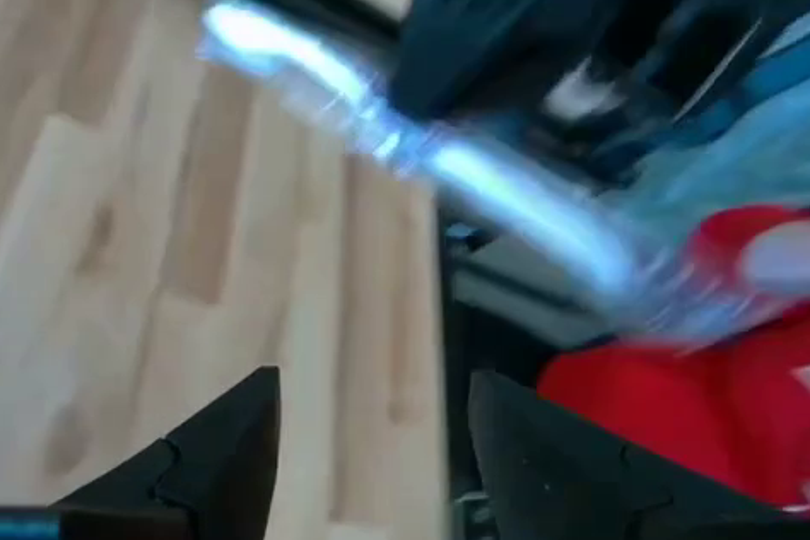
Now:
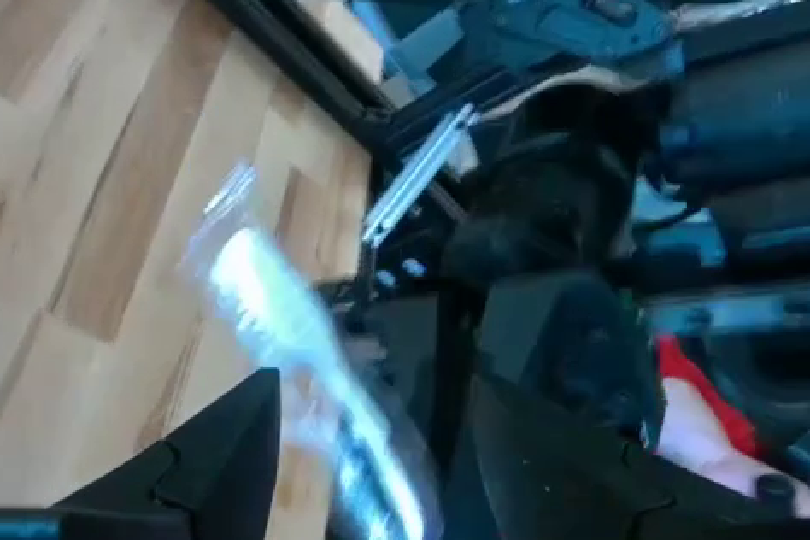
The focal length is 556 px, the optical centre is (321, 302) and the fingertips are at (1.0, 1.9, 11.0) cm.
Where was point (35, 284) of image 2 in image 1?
[147, 267]
